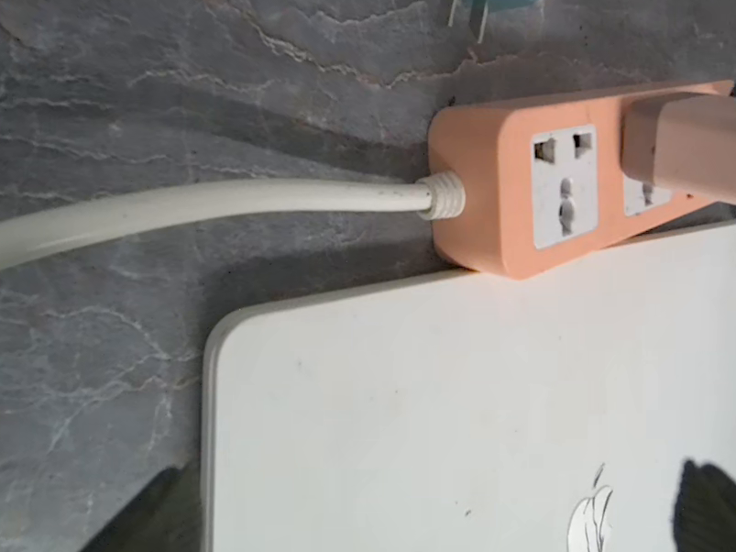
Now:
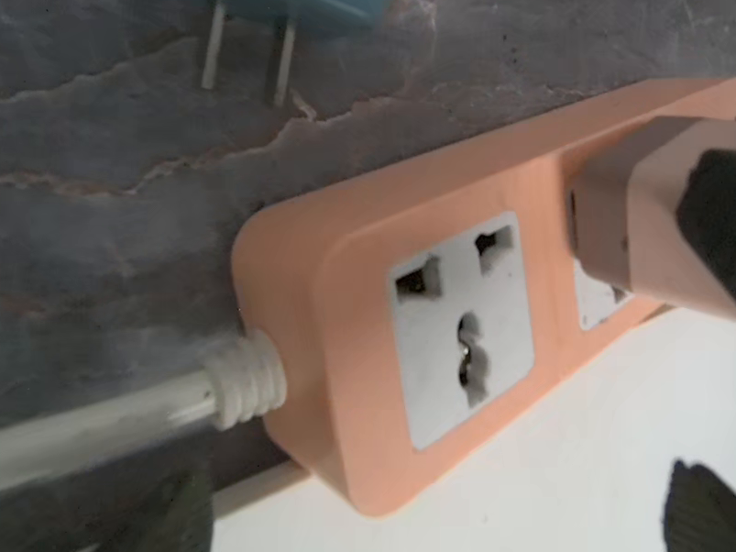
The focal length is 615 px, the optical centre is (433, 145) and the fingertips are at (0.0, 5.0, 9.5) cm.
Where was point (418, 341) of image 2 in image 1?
[541, 185]
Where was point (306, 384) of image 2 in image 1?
[479, 199]
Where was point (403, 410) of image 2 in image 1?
[531, 222]
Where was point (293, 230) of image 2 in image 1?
[472, 115]
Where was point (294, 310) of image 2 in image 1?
[481, 149]
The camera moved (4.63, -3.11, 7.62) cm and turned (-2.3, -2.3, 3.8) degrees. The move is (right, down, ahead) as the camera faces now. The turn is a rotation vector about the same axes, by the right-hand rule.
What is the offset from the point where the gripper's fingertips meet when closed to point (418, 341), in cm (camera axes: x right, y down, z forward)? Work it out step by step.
In image 1: (541, 185)
Lens distortion: small
With the camera's turn undone = (541, 185) rotated by (2.3, 2.3, -3.8) degrees = (568, 152)
Shift in y = 152 - 341 = -189 px
Pixels from centre = 152 - 145 = 7 px
Depth = (focal length × move down - pixels from centre × move ahead) / shift = (615 × (-3.11) - 7 × 7.62) / (-189) = (-1912.65 - 53.34) / (-189) = -1965.99 / (-189) = 10.4 cm
Right of the camera ≈ -0.3 cm
Down from the camera ≈ 3.1 cm
From the fingertips = (right, down, depth) - fingertips = (-0.3, 3.1, 10.4) - (0.0, 5.0, 9.5) = (-0.3, -1.9, 0.9) cm
Between the fingers? no
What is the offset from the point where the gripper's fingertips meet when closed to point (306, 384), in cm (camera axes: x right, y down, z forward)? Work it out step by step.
In image 1: (479, 199)
Lens distortion: small
With the camera's turn undone = (479, 199) rotated by (2.3, 2.3, -3.8) degrees = (506, 170)
Shift in y = 170 - 384 = -214 px
Pixels from centre = 170 - 145 = 25 px
Depth = (focal length × move down - pixels from centre × move ahead) / shift = (615 × (-3.11) - 25 × 7.62) / (-214) = (-1912.65 - 190.5) / (-214) = -2103.15 / (-214) = 9.8 cm
Right of the camera ≈ -2.0 cm
Down from the camera ≈ 3.6 cm
From the fingertips = (right, down, depth) - fingertips = (-2.0, 3.6, 9.8) - (0.0, 5.0, 9.5) = (-2.0, -1.4, 0.3) cm
Between the fingers? maybe
